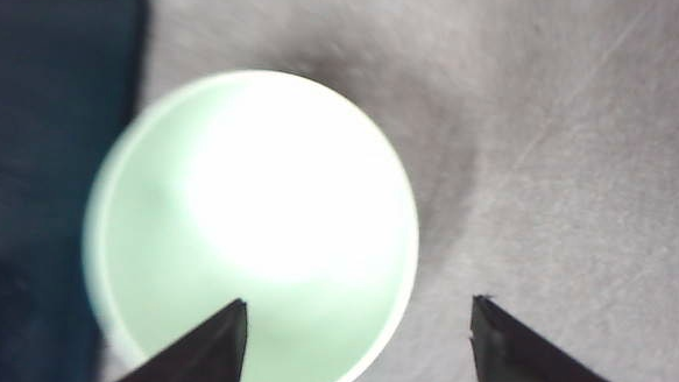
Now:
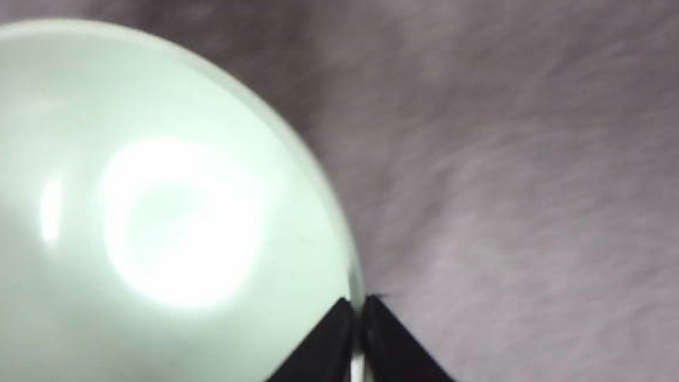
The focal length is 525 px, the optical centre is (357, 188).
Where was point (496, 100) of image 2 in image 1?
[501, 160]
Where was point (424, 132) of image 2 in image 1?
[454, 180]
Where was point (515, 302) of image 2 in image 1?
[520, 299]
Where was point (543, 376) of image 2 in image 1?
hidden
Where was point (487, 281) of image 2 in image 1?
[499, 284]
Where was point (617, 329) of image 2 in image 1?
[593, 319]
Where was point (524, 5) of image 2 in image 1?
[517, 101]
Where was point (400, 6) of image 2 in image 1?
[438, 101]
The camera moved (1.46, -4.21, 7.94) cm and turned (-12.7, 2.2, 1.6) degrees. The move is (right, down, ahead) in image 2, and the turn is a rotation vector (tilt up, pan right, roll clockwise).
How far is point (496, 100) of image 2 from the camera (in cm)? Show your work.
In image 1: (501, 160)
Lens distortion: small
With the camera's turn undone = (501, 160) rotated by (12.7, -2.2, -1.6) degrees = (482, 37)
Shift in y = 37 - 100 = -63 px
Pixels from centre = 37 - 188 = -151 px
Depth = (focal length · move down - pixels from centre · move ahead) / shift = (525 · (-4.21) - (-151) · 7.94) / (-63) = (-2210.25 - (-1198.94)) / (-63) = -1011.31 / (-63) = 16.1 cm
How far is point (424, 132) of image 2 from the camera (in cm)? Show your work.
In image 1: (454, 180)
Lens distortion: small
With the camera's turn undone = (454, 180) rotated by (12.7, -2.2, -1.6) degrees = (434, 59)
Shift in y = 59 - 132 = -73 px
Pixels from centre = 59 - 188 = -129 px
Depth = (focal length · move down - pixels from centre · move ahead) / shift = (525 · (-4.21) - (-129) · 7.94) / (-73) = (-2210.25 - (-1024.26)) / (-73) = -1185.99 / (-73) = 16.2 cm
